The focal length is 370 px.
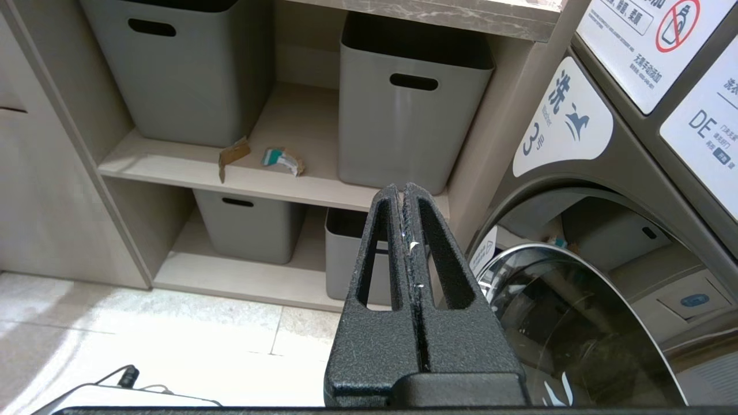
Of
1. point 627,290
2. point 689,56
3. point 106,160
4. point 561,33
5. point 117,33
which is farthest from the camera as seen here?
point 106,160

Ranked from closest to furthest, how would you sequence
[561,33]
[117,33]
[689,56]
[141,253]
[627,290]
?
1. [689,56]
2. [627,290]
3. [561,33]
4. [117,33]
5. [141,253]

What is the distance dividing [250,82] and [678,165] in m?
0.76

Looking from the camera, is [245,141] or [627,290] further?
[245,141]

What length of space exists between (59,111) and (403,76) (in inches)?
22.76

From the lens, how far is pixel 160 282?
3.286 feet

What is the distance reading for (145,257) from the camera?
94.1 centimetres

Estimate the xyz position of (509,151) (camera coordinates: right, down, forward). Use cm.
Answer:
(20.7, -8.3, 54.3)

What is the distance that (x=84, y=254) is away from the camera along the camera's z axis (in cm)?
90.2

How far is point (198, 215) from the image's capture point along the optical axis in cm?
114.6

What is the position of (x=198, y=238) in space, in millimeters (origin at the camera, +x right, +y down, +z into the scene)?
(-499, 87, 1097)

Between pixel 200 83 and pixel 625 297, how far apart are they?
715mm

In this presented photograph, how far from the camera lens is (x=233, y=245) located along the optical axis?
1.03m

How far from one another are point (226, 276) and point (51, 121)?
54.6 cm

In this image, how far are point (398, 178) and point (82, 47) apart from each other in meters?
0.60

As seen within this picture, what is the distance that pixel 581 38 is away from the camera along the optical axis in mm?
342

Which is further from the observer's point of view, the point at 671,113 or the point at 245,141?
the point at 245,141

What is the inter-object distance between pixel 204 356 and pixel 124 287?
30.9cm

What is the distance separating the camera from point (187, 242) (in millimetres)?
1084

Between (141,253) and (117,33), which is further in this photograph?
(141,253)

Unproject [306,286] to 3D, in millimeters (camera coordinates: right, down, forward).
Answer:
(-173, 217, 1046)

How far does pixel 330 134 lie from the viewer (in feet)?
2.90

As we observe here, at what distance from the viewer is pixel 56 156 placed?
27.10 inches
